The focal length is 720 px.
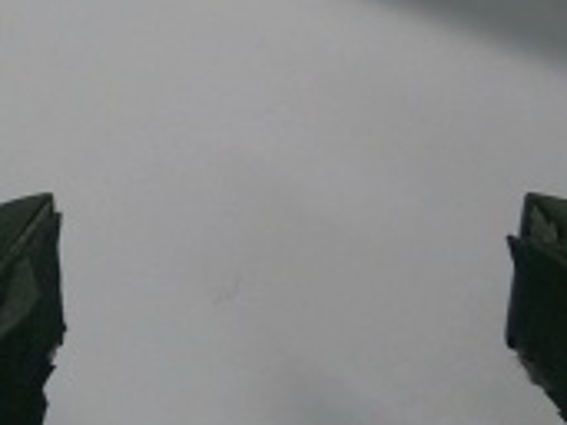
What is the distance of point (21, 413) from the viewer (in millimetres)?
81

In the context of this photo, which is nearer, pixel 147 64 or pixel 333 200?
pixel 333 200

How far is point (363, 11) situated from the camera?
23.5 centimetres

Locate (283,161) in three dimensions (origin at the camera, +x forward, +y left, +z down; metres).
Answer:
(0.213, 0.001, -0.015)

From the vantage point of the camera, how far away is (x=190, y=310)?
194 mm

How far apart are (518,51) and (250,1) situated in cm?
9.0

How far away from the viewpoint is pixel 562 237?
0.093m

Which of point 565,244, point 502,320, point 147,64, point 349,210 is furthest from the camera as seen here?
point 147,64

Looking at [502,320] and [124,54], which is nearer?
[502,320]

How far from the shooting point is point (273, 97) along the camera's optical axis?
22.5 cm

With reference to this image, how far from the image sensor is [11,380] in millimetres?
78

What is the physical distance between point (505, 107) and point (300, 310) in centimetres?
8.1

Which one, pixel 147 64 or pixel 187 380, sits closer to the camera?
pixel 187 380

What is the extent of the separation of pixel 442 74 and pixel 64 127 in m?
0.122

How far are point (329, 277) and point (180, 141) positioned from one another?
0.067m

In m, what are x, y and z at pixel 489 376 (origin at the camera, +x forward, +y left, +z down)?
(0.171, -0.047, 0.038)

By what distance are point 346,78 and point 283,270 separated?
0.217 ft

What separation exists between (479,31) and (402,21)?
2.4 cm

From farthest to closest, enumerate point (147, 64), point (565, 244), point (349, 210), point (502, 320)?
1. point (147, 64)
2. point (349, 210)
3. point (502, 320)
4. point (565, 244)

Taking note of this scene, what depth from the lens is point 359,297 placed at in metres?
0.187

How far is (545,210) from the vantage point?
0.098 m

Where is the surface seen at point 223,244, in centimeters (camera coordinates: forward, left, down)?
(20.3, 1.7, 0.9)

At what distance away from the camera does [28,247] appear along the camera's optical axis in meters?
0.086
